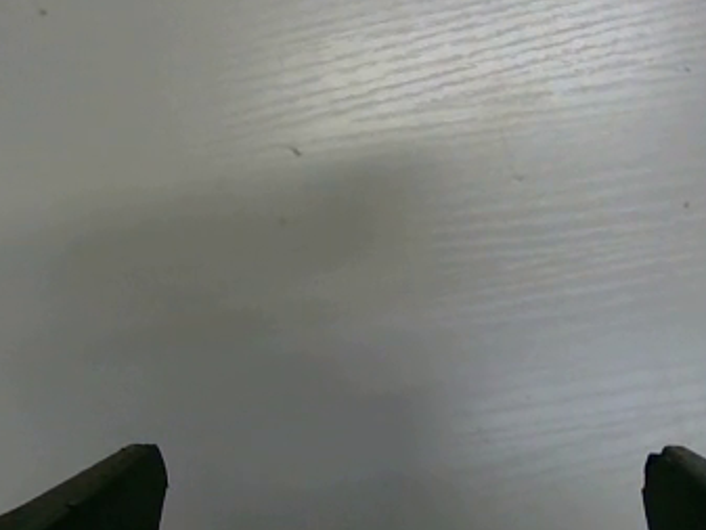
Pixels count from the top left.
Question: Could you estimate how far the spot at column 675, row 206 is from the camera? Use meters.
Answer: 0.236

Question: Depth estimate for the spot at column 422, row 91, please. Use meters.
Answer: 0.235

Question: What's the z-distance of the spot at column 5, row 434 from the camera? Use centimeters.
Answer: 25.0

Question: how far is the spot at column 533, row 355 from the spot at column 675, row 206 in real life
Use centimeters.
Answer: 6.0

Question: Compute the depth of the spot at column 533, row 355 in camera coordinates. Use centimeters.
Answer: 24.3

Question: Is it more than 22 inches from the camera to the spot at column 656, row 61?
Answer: No.

